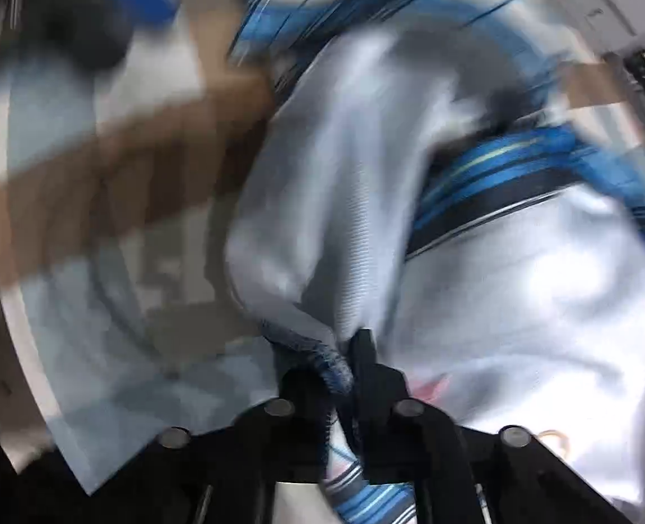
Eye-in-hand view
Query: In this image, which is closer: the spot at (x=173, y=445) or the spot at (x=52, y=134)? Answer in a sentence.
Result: It's the spot at (x=173, y=445).
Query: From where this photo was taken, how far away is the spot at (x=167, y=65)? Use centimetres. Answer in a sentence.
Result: That's 13.3 cm.
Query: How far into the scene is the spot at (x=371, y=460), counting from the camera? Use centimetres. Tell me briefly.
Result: 6.7 cm or so.
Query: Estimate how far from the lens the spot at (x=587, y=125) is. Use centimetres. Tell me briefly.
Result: Depth: 21.6 cm.
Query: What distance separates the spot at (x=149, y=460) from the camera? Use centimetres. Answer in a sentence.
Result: It's roughly 6.0 cm from the lens.
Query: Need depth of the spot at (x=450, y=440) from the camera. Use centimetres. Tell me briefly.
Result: 6.4 cm from the camera.
